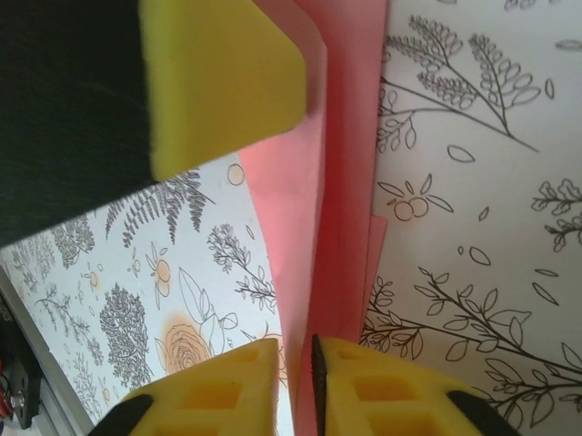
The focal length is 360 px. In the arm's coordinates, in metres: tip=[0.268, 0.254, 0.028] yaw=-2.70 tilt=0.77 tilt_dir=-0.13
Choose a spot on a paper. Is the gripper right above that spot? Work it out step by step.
Paper: at (476, 299)
Going straight down, the gripper lands at: (322, 339)
Offset right in the image: about 0.039 m
Offset up in the image: about 0.016 m
Image right, in the arm's axes = (cos(yaw), sin(yaw)) = (cos(-2.70), sin(-2.70)) = (-0.904, -0.427)
Image up, in the arm's axes = (-sin(yaw), cos(yaw)) = (0.427, -0.904)
Move = offset right * image right + offset up * image up = 0.039 * (-0.904, -0.427) + 0.016 * (0.427, -0.904) = (-0.028, -0.031) m
New position = tip + move = (0.268, 0.254) + (-0.028, -0.031) = (0.240, 0.223) m
Distance to move = sqrt((-0.028)^2 + (-0.031)^2) = 0.042 m
Lined up (within 0.02 m)? 0.042 >= 0.02, so no
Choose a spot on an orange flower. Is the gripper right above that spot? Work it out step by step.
Orange flower: at (186, 349)
Going straight down, the gripper lands at: (322, 339)
Offset right in the image: about -0.079 m
Offset up in the image: about -0.026 m
Image right, in the arm's axes = (cos(yaw), sin(yaw)) = (cos(-2.70), sin(-2.70)) = (-0.904, -0.427)
Image up, in the arm's axes = (-sin(yaw), cos(yaw)) = (0.427, -0.904)
Move = offset right * image right + offset up * image up = -0.079 * (-0.904, -0.427) + (-0.026) * (0.427, -0.904) = (0.060, 0.057) m
New position = tip + move = (0.268, 0.254) + (0.060, 0.057) = (0.328, 0.311) m
Distance to move = sqrt(0.060^2 + 0.057^2) = 0.083 m
Lined up (within 0.02 m)? 0.083 >= 0.02, so no
